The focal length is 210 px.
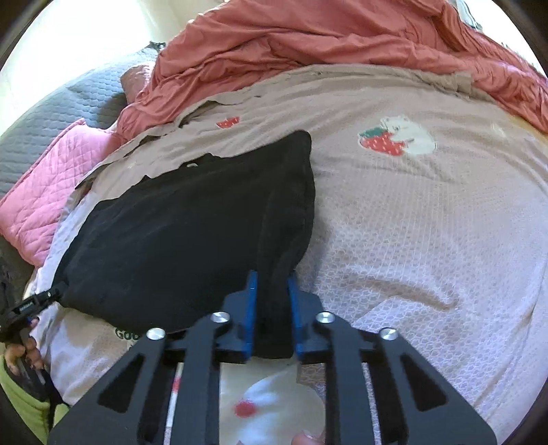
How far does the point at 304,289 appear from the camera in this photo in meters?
0.130

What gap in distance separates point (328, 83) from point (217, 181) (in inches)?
12.96

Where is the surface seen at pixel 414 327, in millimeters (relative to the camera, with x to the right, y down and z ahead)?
(82, 58, 89)

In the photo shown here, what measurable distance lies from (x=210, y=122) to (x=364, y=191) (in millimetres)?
378

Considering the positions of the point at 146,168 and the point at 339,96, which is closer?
the point at 339,96

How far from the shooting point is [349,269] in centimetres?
12.7

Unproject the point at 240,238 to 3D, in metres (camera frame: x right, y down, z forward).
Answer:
(-0.023, 0.010, 0.155)

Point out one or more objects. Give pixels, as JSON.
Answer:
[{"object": "grey cover", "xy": [50, 110]}, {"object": "pink quilted pillow", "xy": [55, 171]}]

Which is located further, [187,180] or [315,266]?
[187,180]

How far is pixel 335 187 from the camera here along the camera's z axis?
0.184 meters

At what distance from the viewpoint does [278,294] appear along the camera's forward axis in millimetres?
109

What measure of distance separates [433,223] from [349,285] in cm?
8.5

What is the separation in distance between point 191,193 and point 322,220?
138mm

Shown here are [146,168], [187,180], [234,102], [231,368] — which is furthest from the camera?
[234,102]

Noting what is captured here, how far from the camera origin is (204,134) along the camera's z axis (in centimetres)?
36.4

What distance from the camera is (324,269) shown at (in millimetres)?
134

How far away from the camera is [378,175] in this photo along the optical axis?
17.6 cm

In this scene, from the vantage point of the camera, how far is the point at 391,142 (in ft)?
0.647
